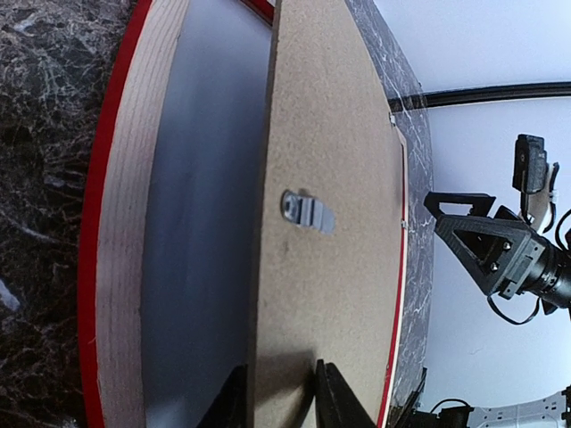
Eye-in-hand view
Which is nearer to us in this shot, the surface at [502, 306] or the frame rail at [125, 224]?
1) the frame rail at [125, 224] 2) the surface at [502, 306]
1
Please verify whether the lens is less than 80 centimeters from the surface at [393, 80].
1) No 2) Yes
2
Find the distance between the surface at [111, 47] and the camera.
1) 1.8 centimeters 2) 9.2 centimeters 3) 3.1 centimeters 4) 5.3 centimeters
2
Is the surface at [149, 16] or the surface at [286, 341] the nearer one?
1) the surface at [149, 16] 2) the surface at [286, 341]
2
